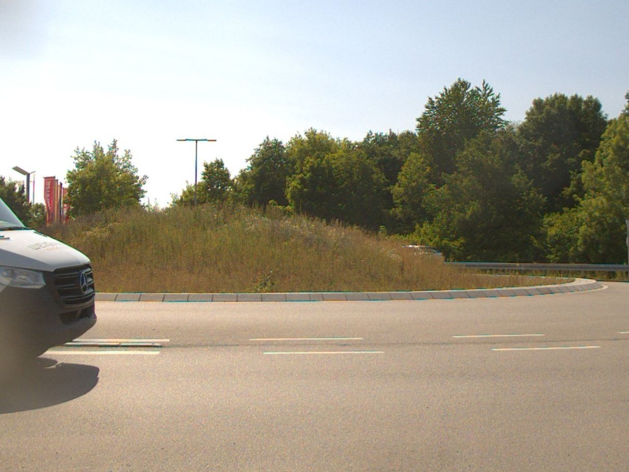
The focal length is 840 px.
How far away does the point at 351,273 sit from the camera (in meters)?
23.6

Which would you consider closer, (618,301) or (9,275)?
(9,275)

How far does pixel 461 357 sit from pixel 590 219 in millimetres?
39699

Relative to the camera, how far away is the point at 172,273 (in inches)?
925

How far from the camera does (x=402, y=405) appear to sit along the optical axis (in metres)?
7.17

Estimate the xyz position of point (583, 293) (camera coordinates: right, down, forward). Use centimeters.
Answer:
(659, 134, 2075)

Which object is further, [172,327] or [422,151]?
[422,151]

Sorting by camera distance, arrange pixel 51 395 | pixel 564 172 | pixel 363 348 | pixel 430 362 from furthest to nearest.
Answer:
pixel 564 172 > pixel 363 348 > pixel 430 362 > pixel 51 395

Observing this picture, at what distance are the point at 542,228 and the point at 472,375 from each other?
4401cm

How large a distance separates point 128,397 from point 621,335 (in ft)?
25.9

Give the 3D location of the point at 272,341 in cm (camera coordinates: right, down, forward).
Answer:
(-56, 134, 1121)

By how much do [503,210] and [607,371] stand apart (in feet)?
152

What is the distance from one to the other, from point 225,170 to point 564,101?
30545 mm

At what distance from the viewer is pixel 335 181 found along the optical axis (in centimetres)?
7168

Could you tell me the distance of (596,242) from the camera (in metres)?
47.1

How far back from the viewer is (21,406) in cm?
705

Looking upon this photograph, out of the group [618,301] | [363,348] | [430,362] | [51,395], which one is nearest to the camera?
[51,395]

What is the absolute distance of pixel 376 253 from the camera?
2541 centimetres

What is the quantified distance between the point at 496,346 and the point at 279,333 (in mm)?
3101

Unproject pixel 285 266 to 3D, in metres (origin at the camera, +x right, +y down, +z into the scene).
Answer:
(-0.83, 0.82, 23.90)

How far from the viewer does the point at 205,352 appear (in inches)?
396

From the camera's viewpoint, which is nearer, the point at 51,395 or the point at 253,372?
the point at 51,395

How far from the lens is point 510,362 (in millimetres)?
9541
